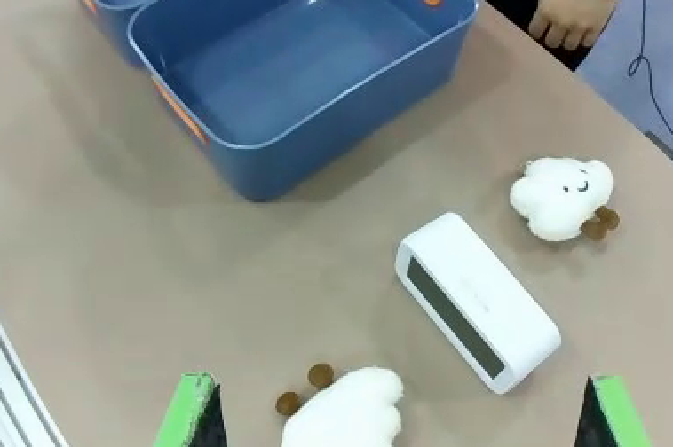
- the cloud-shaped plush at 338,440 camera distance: 43.3 cm
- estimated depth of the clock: 45.2 cm
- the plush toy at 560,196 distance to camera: 52.7 cm
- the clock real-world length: 13.3 cm
